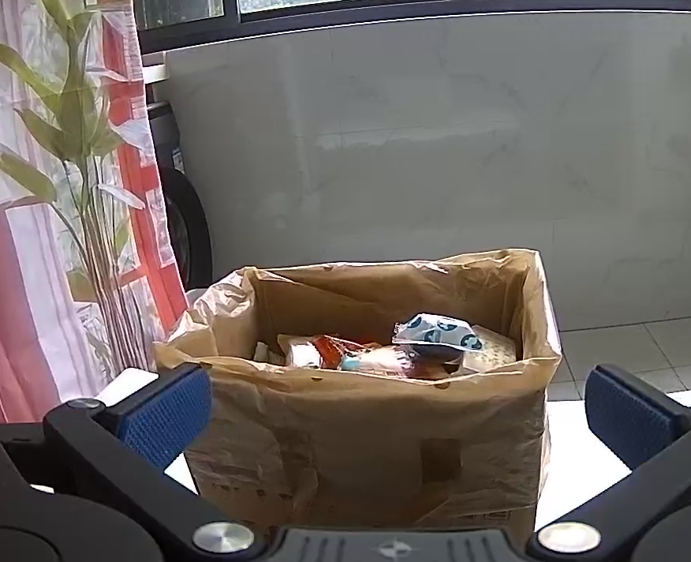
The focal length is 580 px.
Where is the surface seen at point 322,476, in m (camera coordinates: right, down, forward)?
(-0.020, 0.151, 0.441)

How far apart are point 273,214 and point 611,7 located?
3.896ft

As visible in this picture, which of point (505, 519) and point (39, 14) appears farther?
point (39, 14)

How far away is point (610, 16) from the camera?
1395 mm

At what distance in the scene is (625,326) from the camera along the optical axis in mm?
1759

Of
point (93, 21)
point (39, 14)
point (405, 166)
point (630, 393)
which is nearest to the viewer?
point (630, 393)

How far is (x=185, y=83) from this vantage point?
1624mm

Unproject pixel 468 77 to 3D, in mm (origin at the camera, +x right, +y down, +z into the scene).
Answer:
(331, -552, 1519)

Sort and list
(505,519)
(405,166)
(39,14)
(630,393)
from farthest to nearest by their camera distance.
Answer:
(405,166) > (39,14) > (505,519) > (630,393)

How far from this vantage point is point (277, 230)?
176.8cm

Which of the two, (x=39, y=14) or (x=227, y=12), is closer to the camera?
(x=39, y=14)

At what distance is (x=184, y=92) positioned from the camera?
5.364 feet

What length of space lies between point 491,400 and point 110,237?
73.2cm

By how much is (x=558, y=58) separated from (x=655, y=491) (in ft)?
5.352

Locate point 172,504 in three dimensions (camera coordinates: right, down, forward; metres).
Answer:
(-0.021, 0.027, 0.066)

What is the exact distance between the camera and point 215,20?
1.643 m

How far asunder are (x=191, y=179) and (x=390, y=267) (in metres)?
1.282

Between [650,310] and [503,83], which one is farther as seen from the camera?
[650,310]

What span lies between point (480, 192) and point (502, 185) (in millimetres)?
68

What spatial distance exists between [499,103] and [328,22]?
54.8cm

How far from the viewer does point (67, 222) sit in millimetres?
807

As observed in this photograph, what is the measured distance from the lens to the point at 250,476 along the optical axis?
1.533 ft

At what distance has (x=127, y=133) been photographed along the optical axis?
0.941 metres
